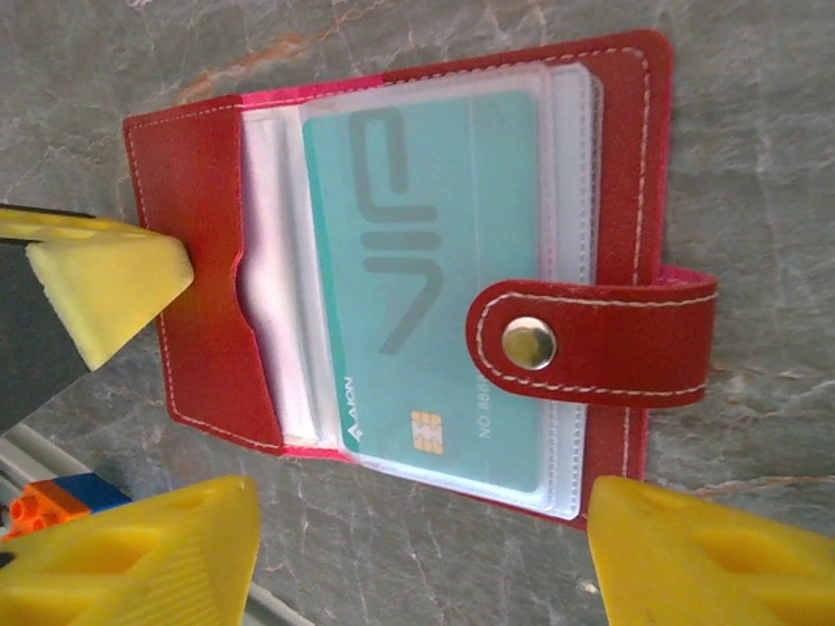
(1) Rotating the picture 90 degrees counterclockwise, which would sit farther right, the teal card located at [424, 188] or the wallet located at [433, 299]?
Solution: the wallet
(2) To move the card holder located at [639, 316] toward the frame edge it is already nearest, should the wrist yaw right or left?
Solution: left
